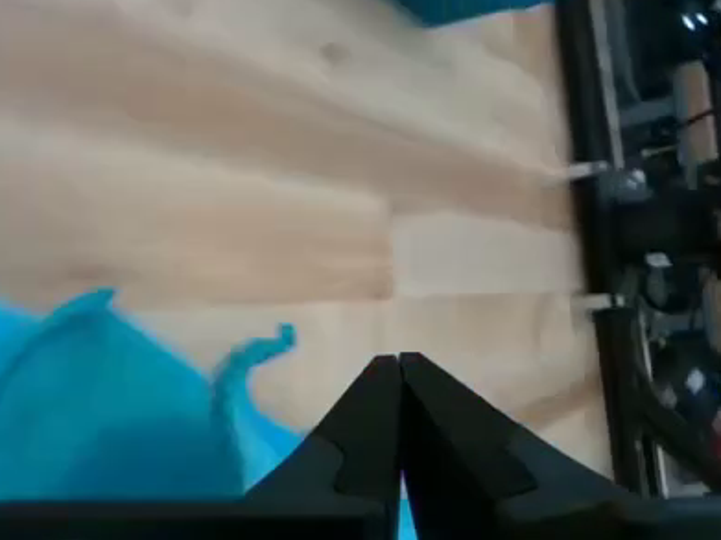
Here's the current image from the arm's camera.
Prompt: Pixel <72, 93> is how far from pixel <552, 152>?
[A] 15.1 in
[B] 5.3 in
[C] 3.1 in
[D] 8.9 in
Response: [A]

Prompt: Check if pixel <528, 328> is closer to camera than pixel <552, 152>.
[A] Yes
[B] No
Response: [A]

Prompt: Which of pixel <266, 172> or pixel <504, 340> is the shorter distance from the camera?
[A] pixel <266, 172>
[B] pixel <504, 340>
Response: [A]

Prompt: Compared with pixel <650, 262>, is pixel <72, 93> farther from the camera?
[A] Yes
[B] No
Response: [B]

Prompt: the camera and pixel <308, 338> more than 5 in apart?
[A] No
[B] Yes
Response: [B]

